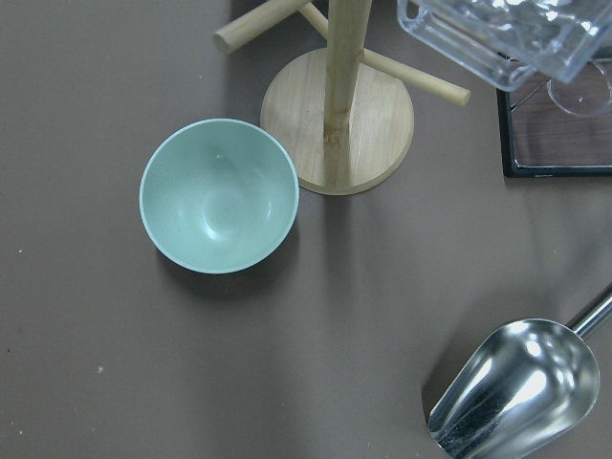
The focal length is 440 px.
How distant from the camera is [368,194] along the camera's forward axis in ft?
1.43

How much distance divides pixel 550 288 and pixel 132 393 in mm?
402

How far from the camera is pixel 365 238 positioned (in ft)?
1.40

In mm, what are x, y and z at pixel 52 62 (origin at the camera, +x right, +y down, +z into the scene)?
(-267, -174, 462)

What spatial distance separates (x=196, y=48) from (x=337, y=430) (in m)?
0.40

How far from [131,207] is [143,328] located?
0.12m

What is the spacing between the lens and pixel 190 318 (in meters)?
0.42

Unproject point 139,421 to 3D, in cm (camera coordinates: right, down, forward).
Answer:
(-15.2, 17.5, 40.1)

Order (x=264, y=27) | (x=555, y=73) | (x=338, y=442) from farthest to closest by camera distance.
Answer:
(x=338, y=442), (x=264, y=27), (x=555, y=73)

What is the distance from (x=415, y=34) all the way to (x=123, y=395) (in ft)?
1.25

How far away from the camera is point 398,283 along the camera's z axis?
0.42 m

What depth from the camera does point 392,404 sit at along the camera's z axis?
40.2 cm

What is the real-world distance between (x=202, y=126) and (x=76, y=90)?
0.17 metres

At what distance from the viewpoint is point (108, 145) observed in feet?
1.46

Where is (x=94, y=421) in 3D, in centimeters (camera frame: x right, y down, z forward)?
(-19.4, 17.6, 40.1)

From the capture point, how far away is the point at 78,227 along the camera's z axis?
432 mm

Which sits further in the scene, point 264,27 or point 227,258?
point 227,258

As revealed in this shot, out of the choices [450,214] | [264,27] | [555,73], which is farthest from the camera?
[450,214]

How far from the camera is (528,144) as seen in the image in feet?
1.43

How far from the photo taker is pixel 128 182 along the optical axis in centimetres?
43.9

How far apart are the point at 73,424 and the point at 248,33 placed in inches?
15.11

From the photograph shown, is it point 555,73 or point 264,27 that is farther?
point 264,27
